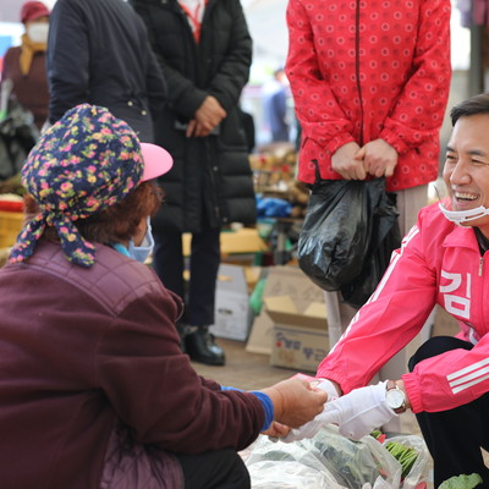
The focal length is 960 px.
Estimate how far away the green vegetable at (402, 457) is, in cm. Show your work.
Endpoints: (387, 441), (406, 476)
Actual size ~ 12.1 cm
Size in the image = sqrt((406 - 387)**2 + (476 - 441)**2) = 40 px
Depth = focal length * actual size / size in the image = 960 * 12.1 / 40 = 290.4 cm
